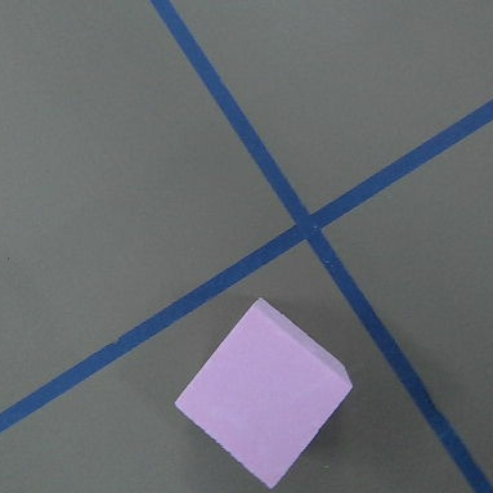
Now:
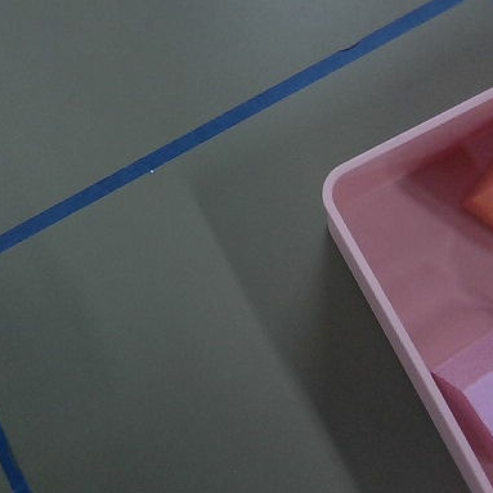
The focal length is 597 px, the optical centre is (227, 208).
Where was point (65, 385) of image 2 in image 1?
[482, 322]
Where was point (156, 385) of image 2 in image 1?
out of view
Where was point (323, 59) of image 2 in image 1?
out of view
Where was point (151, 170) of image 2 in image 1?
out of view
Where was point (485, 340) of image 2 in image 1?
out of view
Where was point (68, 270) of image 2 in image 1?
[469, 200]
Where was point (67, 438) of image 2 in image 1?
[492, 378]
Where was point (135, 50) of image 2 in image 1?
out of view
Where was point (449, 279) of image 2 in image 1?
out of view
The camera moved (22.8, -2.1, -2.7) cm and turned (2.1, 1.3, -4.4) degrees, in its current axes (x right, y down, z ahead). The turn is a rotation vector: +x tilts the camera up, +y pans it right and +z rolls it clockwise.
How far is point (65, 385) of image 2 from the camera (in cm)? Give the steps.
In image 1: (482, 322)
Lens distortion: small
Without the rotation = (482, 322) rotated by (-2.1, -1.3, 4.4) degrees = (458, 362)
Parallax in x = 458 - 65 = 393 px
Pixels from centre = 458 - 227 = 231 px
Depth = (focal length * move right - pixels from centre * move ahead) / parallax = (597 * 22.8 - 231 * (-2.7)) / 393 = (13611.6 - (-623.7)) / 393 = 14235.3 / 393 = 36.2 cm
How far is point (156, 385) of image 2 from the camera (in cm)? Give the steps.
In image 1: out of view, so can't triangulate
Depth ≈ 35.9 cm
